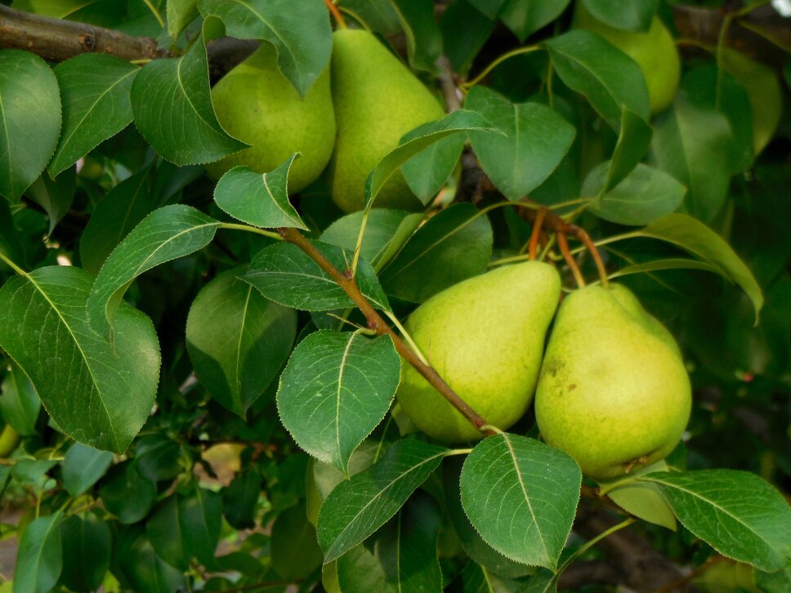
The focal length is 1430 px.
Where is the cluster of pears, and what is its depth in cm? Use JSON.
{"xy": [569, 385], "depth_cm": 67.6}
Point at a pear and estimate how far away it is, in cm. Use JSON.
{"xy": [611, 384], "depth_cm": 66.9}
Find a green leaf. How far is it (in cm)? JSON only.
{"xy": [732, 514], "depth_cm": 65.9}
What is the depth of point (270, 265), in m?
0.66
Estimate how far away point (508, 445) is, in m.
0.64
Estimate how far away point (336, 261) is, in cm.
65.3
